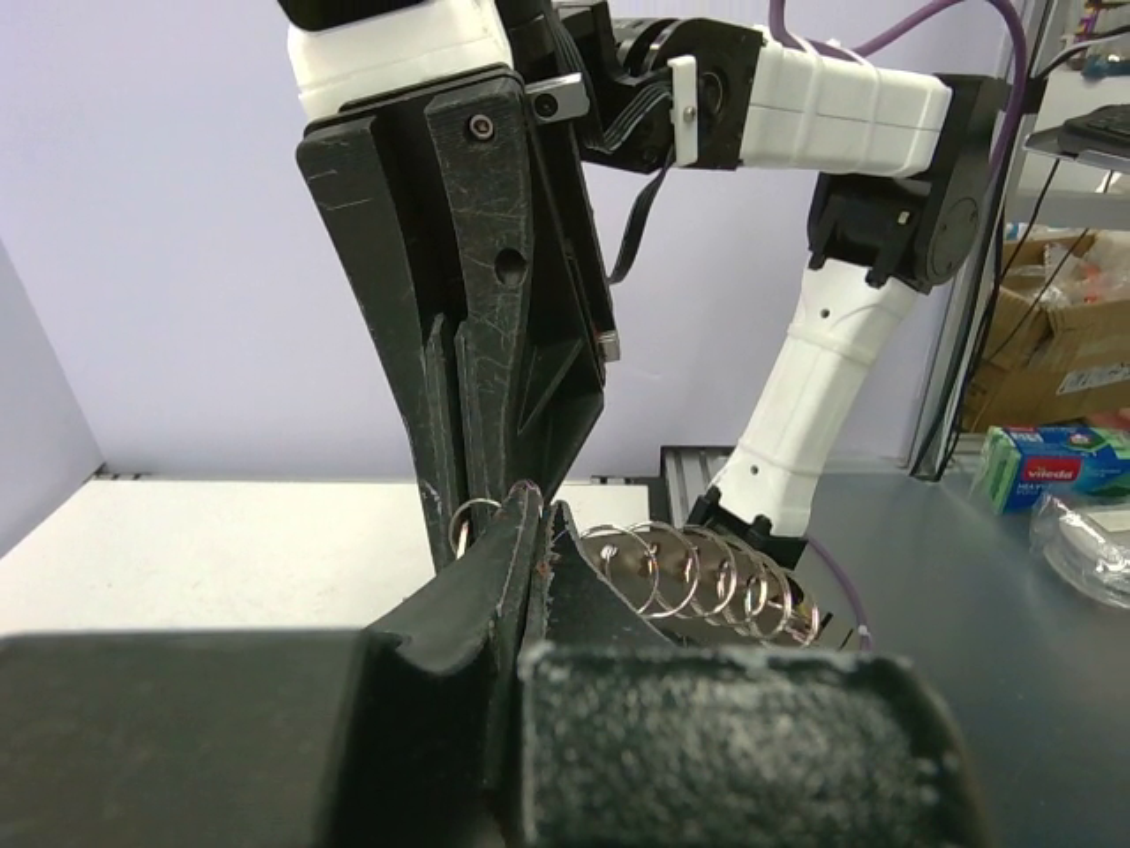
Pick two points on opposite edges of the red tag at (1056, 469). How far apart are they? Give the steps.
True size ≈ 5.3 cm
Edge pixels: (1023, 469), (1079, 469)
Size in pixels = 1079 − 1023 = 56 px
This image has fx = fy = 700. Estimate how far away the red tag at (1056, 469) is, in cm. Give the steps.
Depth = focal length × true size / size in pixels = 700 × 5.3 / 56 = 66.2 cm
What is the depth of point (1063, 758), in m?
0.50
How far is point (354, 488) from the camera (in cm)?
83.1
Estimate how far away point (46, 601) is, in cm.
68.6
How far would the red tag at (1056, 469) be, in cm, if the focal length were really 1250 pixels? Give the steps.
Depth = focal length × true size / size in pixels = 1250 × 5.3 / 56 = 118.3 cm
